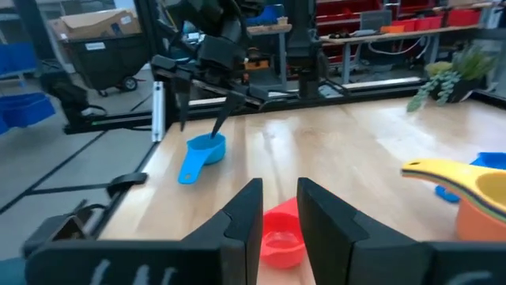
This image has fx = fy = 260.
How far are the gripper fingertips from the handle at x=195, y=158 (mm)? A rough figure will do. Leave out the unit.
302
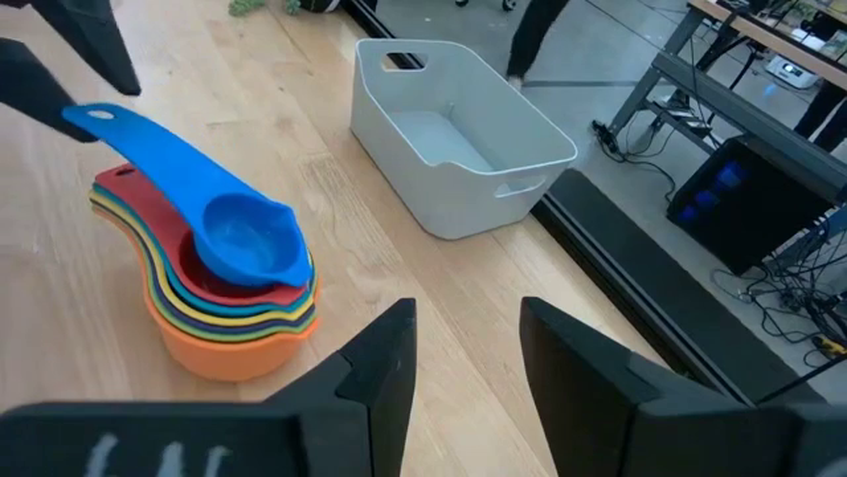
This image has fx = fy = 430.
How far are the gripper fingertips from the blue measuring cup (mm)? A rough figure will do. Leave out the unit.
146
